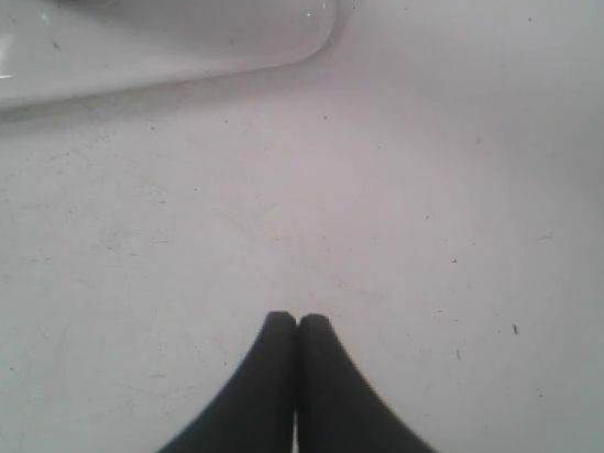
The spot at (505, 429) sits 29.3 centimetres from the camera.
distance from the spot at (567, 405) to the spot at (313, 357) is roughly 25.4 centimetres
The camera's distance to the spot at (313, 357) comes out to 9.7 centimetres.
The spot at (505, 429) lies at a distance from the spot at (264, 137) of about 20.3 centimetres.
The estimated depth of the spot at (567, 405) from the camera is 29.6 centimetres.
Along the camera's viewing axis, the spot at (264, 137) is 30.3 centimetres out.
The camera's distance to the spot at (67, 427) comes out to 27.9 centimetres.
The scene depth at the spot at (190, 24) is 30.7 centimetres.
